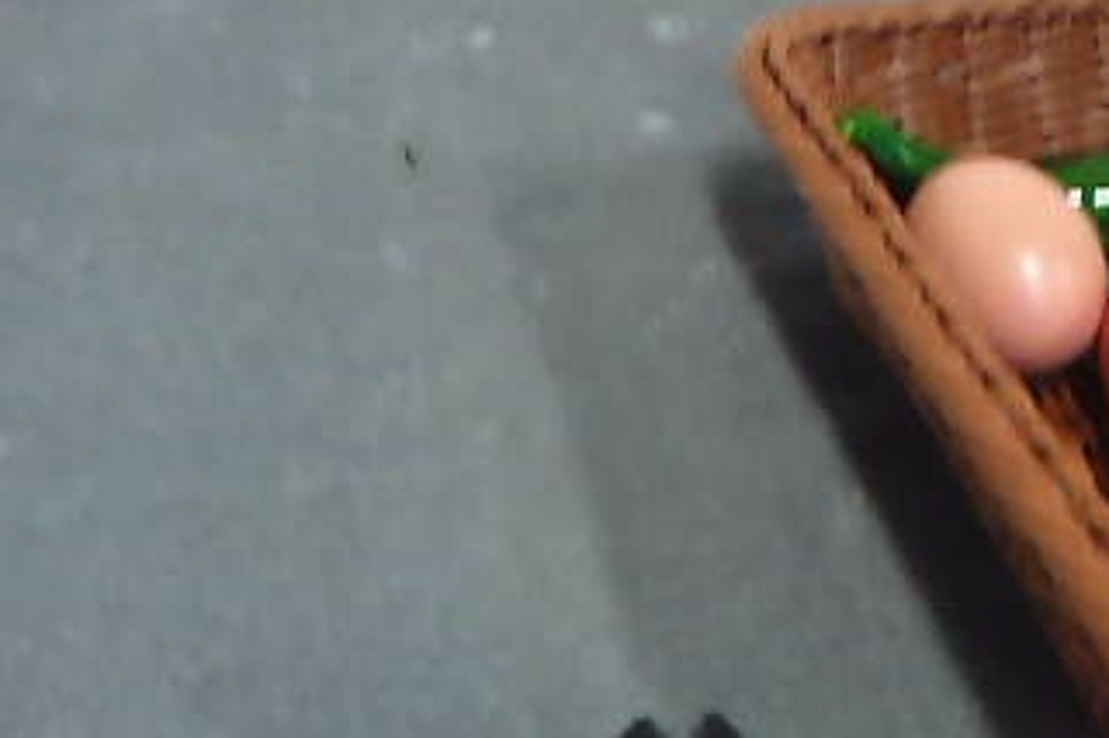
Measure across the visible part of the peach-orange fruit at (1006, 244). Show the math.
True size ≈ 5.4 cm
Edges: (941, 169), (1091, 342)
Apparent size = sqrt((1091 - 941)^2 + (342 - 169)^2) = 229 px
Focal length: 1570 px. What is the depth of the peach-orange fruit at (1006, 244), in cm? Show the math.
Distance = focal length * true size / apparent size = 1570 * 5.4 / 229 = 37.0 cm
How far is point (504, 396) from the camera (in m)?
0.388
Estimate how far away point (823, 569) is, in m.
0.341
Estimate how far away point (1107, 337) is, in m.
0.346
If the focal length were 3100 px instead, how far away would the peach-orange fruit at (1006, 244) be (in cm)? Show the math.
Distance = focal length * true size / apparent size = 3100 * 5.4 / 229 = 73.1 cm
